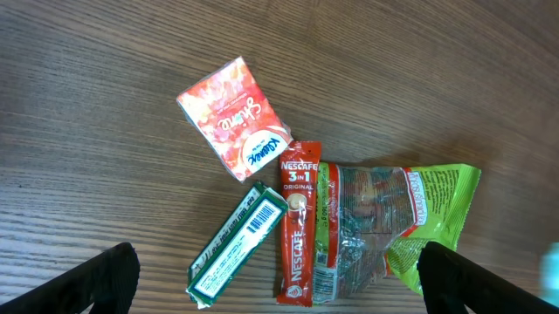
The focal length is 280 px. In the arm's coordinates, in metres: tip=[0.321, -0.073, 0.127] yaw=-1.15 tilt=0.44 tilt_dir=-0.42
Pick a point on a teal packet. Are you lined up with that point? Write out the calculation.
Teal packet: pixel (258, 213)
Spot straight below the gripper: (221, 171)
Error right in the image ≈ 0.023 m
Error up in the image ≈ -0.027 m
Image right, in the arm's axes = (cos(yaw), sin(yaw)) = (cos(-1.15), sin(-1.15)) = (0.408, -0.913)
Image up, in the arm's axes = (-sin(yaw), cos(yaw)) = (0.913, 0.408)
Move = error right × image right + error up × image up = 0.023 × (0.408, -0.913) + (-0.027) × (0.913, 0.408) = (-0.015, -0.032) m
New position = tip + move = (0.321, -0.073) + (-0.015, -0.032) = (0.306, -0.105) m
Distance to move = √((-0.015)² + (-0.032)²) = 0.035 m
Lined up (within 0.02 m)? 0.035 ≥ 0.02, so no
